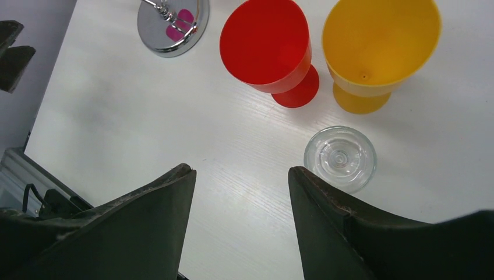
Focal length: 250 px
Query: When laying out callouts, which side of the yellow goblet, right or left, is nearer the gripper?
A: right B: left
Result: B: left
Query: If I draw an arrow from the yellow goblet to the gripper, does it point left or right?
A: right B: left
Result: B: left
